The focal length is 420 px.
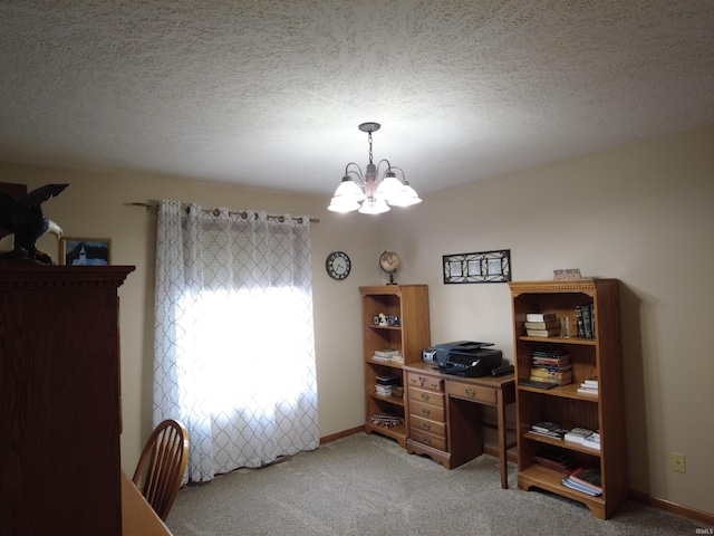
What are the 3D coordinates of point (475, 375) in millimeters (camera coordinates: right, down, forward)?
(938, 850, 3332)

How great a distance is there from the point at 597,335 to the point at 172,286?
9.89ft

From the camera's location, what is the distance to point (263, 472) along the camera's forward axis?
346cm

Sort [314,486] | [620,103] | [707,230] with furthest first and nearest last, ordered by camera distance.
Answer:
[314,486] → [707,230] → [620,103]

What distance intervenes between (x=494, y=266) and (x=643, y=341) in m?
1.21

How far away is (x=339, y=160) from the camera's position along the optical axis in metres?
3.00

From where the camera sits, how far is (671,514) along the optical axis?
2.65 metres

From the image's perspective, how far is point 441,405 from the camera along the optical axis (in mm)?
3492

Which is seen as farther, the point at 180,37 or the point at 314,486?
the point at 314,486

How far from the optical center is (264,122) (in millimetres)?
2287

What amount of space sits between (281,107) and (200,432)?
254cm

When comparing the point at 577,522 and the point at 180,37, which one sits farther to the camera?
the point at 577,522

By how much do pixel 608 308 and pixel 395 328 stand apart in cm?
191

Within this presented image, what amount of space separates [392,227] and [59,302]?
383 centimetres

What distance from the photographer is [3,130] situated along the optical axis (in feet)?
7.41

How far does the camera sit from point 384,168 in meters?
3.25

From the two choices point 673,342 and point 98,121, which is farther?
point 673,342

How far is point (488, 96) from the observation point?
6.74 feet

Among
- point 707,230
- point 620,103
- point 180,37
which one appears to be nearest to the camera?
point 180,37

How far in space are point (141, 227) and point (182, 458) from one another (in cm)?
211

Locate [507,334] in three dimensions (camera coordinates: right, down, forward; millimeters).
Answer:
(1268, 561, 3568)

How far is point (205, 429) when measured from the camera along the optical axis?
3.31 metres

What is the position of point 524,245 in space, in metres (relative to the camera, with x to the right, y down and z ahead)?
(1.37, -0.19, 3.46)
